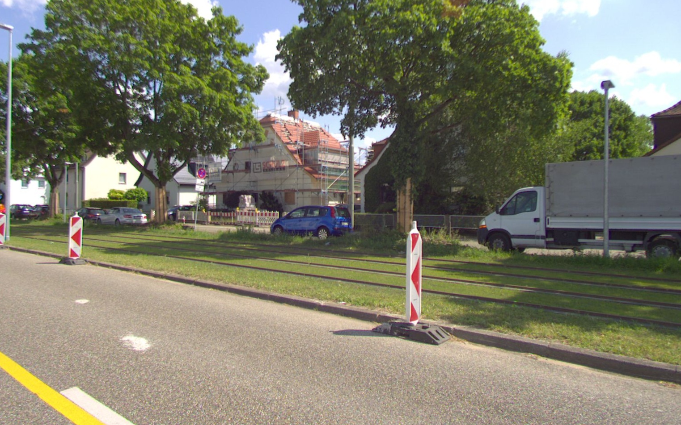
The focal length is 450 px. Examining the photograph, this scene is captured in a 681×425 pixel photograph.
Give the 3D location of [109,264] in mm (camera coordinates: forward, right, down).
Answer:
(10473, -5635, 1240)

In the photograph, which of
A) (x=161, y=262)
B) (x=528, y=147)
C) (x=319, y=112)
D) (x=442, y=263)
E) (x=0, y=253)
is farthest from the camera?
(x=528, y=147)

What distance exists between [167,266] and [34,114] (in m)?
34.5

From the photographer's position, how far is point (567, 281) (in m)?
9.45

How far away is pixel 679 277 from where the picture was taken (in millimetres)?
10046

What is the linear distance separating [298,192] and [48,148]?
24.9 m

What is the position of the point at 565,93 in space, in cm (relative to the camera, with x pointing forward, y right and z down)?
(1405, 677, -353)

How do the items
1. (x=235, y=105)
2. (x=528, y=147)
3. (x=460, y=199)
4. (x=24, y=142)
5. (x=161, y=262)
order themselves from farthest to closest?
1. (x=24, y=142)
2. (x=235, y=105)
3. (x=460, y=199)
4. (x=528, y=147)
5. (x=161, y=262)

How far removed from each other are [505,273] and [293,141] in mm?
32187

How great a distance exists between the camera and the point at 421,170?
1680cm

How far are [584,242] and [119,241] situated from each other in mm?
17615

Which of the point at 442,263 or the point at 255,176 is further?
the point at 255,176

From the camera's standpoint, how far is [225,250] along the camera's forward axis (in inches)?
607

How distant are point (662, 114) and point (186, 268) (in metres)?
26.1

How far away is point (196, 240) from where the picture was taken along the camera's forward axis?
1959cm

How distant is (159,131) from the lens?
2289 centimetres

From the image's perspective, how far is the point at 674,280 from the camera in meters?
9.81

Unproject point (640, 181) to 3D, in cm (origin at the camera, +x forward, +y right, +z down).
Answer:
(1260, 792, -82)

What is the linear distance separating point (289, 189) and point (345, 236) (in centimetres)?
2163

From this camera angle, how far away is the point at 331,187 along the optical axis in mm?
39410

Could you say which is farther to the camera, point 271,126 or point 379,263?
point 271,126

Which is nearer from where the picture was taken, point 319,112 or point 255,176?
point 319,112

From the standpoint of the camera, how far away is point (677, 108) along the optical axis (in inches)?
993
